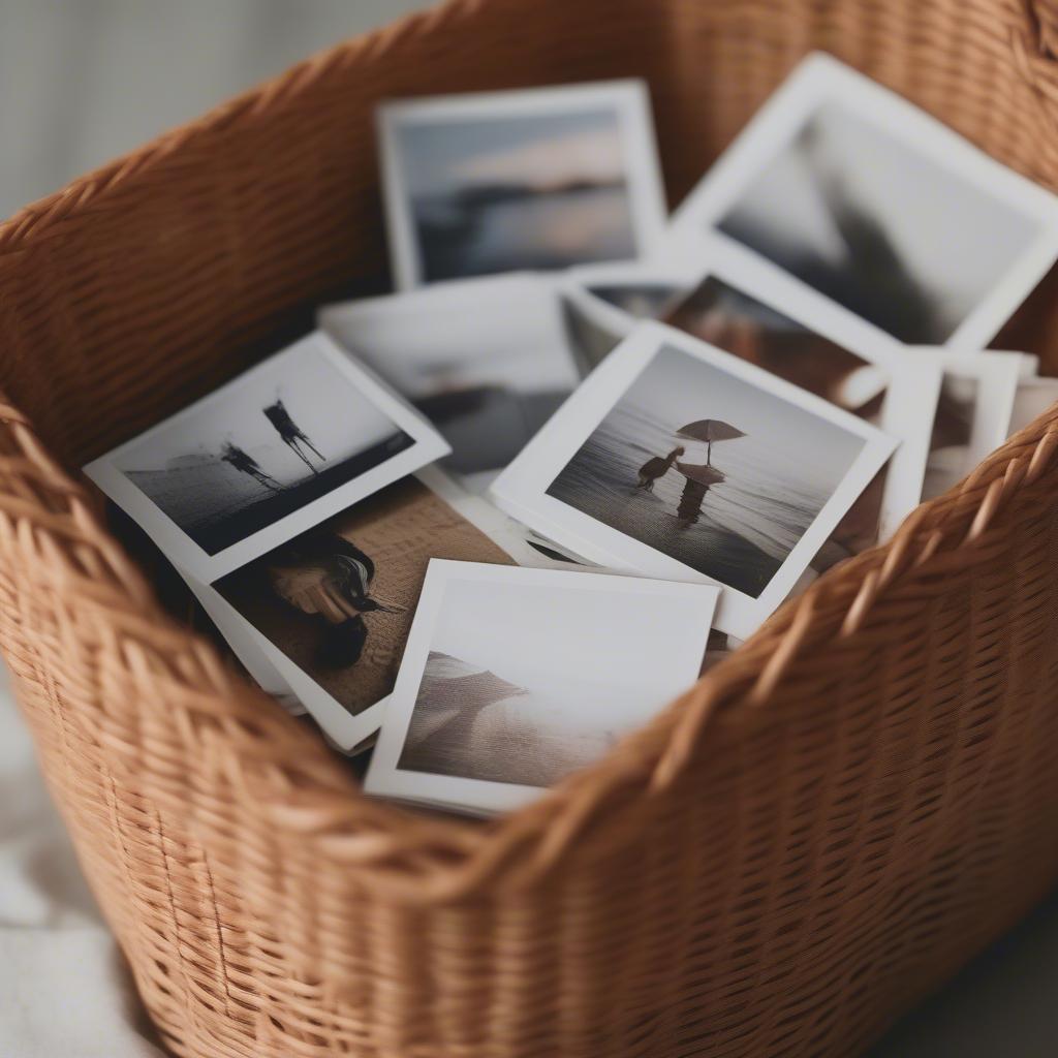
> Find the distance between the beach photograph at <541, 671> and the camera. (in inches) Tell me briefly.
I'd estimate 22.6 inches.
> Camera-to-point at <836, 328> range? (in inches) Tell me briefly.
27.2 inches from the camera.
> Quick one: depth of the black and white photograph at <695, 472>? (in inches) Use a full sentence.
The black and white photograph at <695, 472> sits about 24.6 inches away.
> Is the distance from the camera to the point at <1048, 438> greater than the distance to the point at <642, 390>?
No
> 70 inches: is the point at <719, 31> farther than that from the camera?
No
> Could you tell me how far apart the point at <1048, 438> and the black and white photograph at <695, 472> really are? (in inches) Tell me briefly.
Roughly 4.8 inches.
